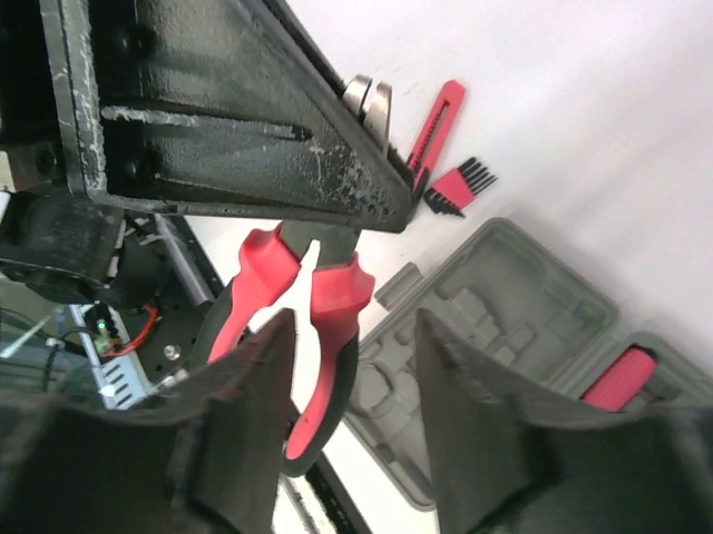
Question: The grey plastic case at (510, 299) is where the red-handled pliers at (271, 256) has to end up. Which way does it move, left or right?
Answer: right

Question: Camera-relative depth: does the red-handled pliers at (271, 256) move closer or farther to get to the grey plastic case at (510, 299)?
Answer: farther

